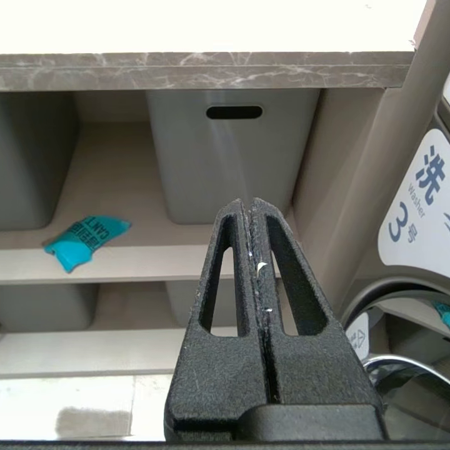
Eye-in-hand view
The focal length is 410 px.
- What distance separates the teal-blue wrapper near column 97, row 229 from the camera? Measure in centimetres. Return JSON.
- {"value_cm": 74.0}
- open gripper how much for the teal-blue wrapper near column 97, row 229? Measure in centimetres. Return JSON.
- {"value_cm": 6.4}
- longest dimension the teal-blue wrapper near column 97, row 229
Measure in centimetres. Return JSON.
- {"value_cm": 12.3}
